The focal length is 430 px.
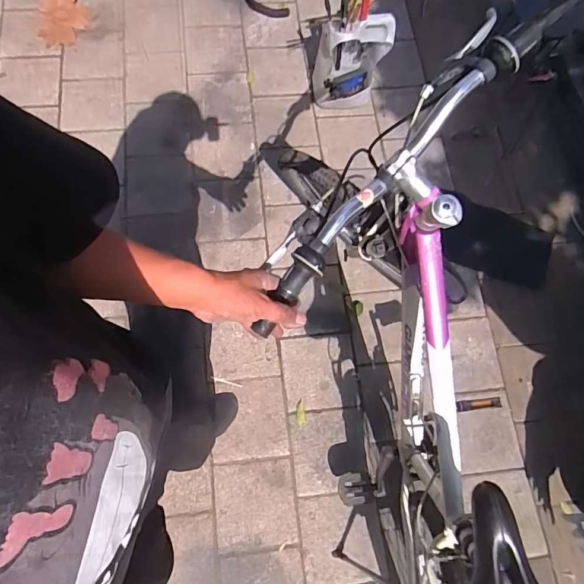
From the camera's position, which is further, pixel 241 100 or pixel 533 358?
pixel 241 100

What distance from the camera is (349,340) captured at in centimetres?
144.3

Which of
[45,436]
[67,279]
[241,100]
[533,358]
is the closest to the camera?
[45,436]

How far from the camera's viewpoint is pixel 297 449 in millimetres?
1336

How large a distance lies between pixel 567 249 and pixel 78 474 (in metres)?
1.72

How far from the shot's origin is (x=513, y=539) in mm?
587

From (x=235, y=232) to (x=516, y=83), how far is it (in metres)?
1.20

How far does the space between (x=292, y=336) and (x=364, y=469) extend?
465mm

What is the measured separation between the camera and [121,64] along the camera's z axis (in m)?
1.66

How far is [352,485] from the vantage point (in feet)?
4.07

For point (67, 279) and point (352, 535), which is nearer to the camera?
point (67, 279)

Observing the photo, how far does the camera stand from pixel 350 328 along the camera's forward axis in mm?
1452

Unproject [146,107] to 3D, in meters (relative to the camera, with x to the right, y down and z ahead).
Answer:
(-0.566, -0.713, 1.624)

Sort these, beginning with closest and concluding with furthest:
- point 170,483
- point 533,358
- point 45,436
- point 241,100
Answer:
1. point 45,436
2. point 170,483
3. point 533,358
4. point 241,100

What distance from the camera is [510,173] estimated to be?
1.72 metres

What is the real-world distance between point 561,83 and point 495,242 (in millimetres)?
600

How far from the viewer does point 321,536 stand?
4.162 feet

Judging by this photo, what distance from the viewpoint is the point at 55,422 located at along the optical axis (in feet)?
0.77

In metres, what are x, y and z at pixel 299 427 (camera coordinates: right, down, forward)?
(0.021, 0.429, 1.353)

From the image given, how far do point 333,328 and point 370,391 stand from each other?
0.23 metres

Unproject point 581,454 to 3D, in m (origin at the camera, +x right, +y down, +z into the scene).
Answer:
(0.910, 0.514, 1.390)

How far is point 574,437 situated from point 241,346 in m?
1.10

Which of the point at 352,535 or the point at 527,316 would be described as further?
the point at 527,316
